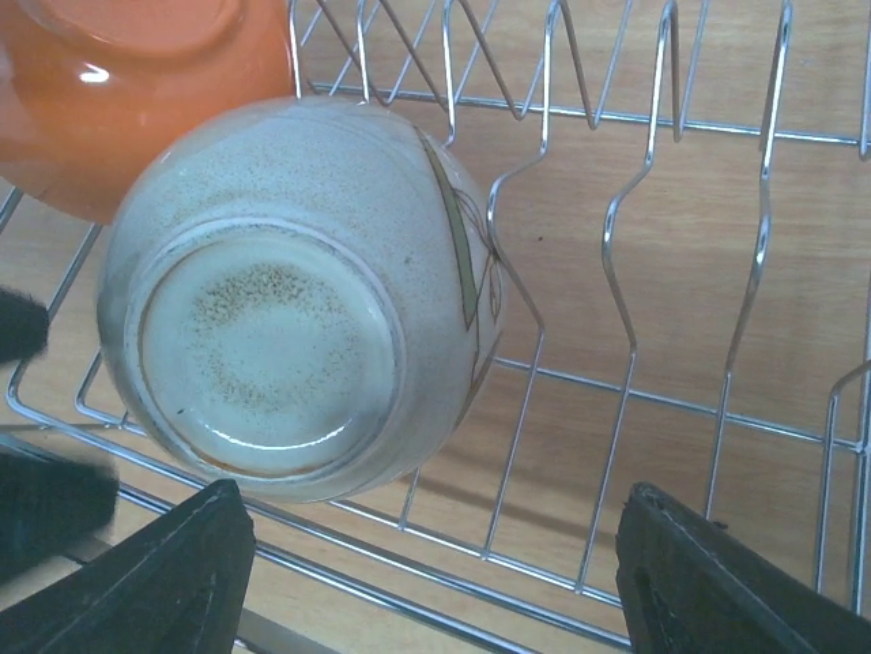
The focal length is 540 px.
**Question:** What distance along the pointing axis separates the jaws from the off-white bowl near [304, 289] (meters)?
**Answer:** 0.029 m.

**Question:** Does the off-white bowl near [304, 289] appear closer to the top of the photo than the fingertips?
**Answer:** Yes.

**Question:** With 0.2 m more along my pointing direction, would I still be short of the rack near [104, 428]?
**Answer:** No.

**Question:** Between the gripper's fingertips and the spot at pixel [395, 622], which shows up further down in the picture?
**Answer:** The spot at pixel [395, 622].

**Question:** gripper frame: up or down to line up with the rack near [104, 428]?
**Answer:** Down.

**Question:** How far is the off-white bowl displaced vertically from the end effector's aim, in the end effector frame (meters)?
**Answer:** 0.031 m up.

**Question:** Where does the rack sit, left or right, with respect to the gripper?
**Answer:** Left.

